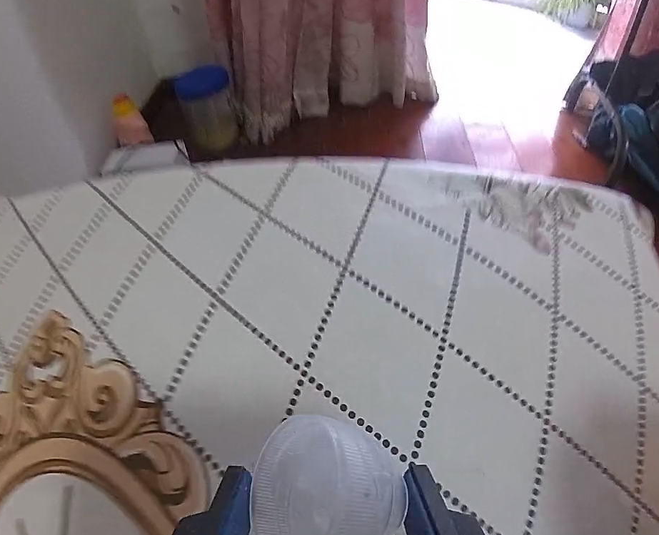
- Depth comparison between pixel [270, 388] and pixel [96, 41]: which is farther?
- pixel [96, 41]
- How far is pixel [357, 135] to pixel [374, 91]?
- 182 mm
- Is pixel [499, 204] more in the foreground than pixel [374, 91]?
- yes
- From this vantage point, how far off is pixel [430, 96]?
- 1159 mm
